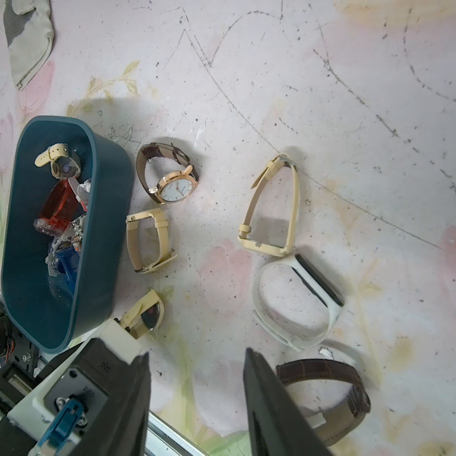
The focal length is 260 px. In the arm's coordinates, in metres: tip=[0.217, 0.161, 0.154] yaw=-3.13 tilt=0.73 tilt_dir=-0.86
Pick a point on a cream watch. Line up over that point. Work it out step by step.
Cream watch: pixel (156, 214)
Spot straight below the gripper: (280, 298)
Gap right in the image ≈ -0.119 m
Gap up in the image ≈ 0.071 m
Image right, in the arm's axes = (cos(yaw), sin(yaw)) = (cos(-3.13), sin(-3.13)) = (-1.000, -0.012)
Image up, in the arm's axes = (-sin(yaw), cos(yaw)) = (0.012, -1.000)
Move = gap right × image right + gap up × image up = -0.119 × (-1.000, -0.012) + 0.071 × (0.012, -1.000) = (0.120, -0.070) m
Goal = tip + move = (0.217, 0.161) + (0.120, -0.070) = (0.337, 0.091) m
Distance to move = √(0.120² + (-0.070)²) = 0.139 m
Already lined up (within 0.02 m)? 0.139 ≥ 0.02, so no
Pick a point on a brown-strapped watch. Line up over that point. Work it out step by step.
Brown-strapped watch: pixel (176, 186)
Spot straight below the gripper: (280, 298)
Gap right in the image ≈ -0.092 m
Gap up in the image ≈ 0.096 m
Image right, in the arm's axes = (cos(yaw), sin(yaw)) = (cos(-3.13), sin(-3.13)) = (-1.000, -0.012)
Image up, in the arm's axes = (-sin(yaw), cos(yaw)) = (0.012, -1.000)
Move = gap right × image right + gap up × image up = -0.092 × (-1.000, -0.012) + 0.096 × (0.012, -1.000) = (0.093, -0.095) m
Goal = tip + move = (0.217, 0.161) + (0.093, -0.095) = (0.310, 0.066) m
Distance to move = √(0.093² + (-0.095)²) = 0.133 m
Already lined up (within 0.02 m)? 0.133 ≥ 0.02, so no
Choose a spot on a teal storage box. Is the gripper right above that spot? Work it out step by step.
Teal storage box: pixel (49, 317)
Spot straight below the gripper: (280, 298)
Gap right in the image ≈ -0.297 m
Gap up in the image ≈ -0.051 m
Image right, in the arm's axes = (cos(yaw), sin(yaw)) = (cos(-3.13), sin(-3.13)) = (-1.000, -0.012)
Image up, in the arm's axes = (-sin(yaw), cos(yaw)) = (0.012, -1.000)
Move = gap right × image right + gap up × image up = -0.297 × (-1.000, -0.012) + (-0.051) × (0.012, -1.000) = (0.296, 0.055) m
Goal = tip + move = (0.217, 0.161) + (0.296, 0.055) = (0.513, 0.216) m
Distance to move = √(0.296² + 0.055²) = 0.301 m
Lined up (within 0.02 m)? 0.301 ≥ 0.02, so no
